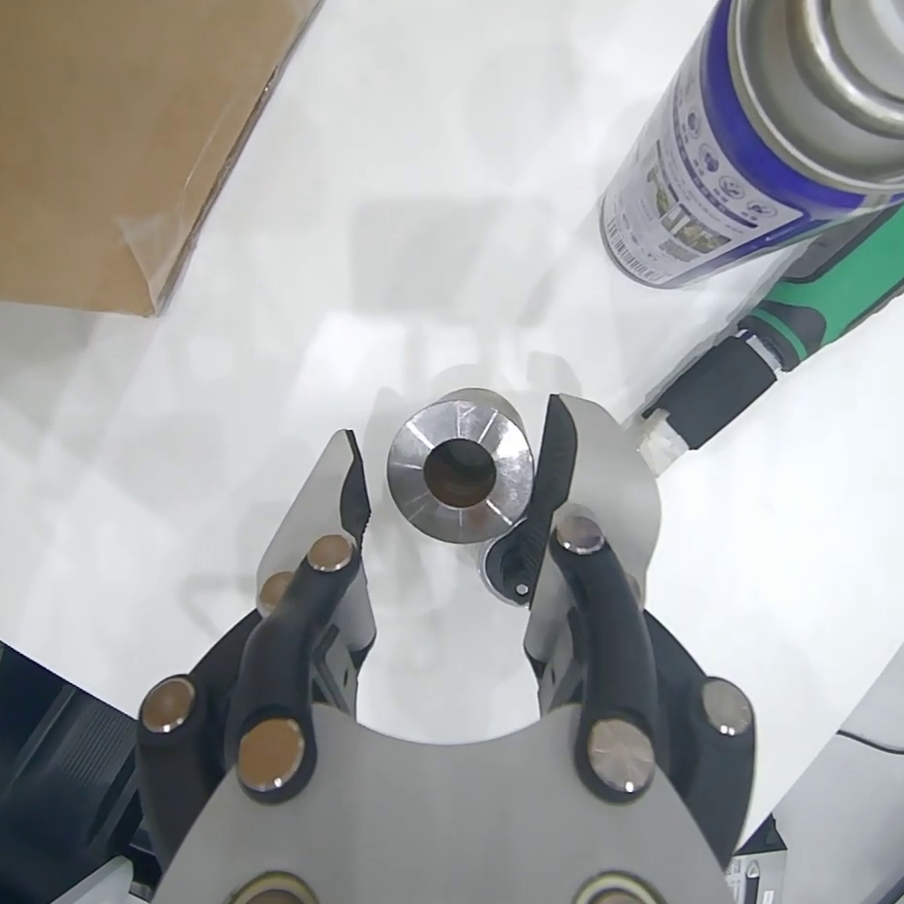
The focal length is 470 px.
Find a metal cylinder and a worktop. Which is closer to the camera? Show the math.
Metal cylinder: at (458, 475), depth ~ 12.0 cm
Worktop: at (247, 387), depth ~ 17.4 cm
Depths: 12.0 < 17.4
Closer to the camera: metal cylinder
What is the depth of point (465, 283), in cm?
16.1
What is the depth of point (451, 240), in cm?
15.9
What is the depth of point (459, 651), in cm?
18.3
